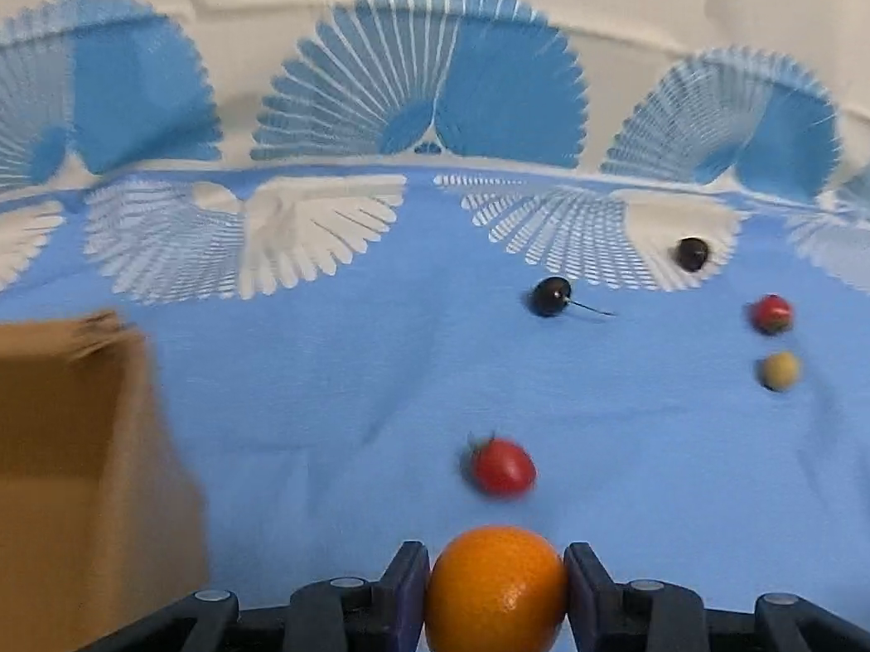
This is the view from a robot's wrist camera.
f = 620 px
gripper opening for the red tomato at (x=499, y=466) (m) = 0.03
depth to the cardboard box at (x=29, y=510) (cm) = 24
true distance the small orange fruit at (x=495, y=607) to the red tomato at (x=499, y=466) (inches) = 8
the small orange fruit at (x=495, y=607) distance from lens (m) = 0.12
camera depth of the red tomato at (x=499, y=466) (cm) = 32
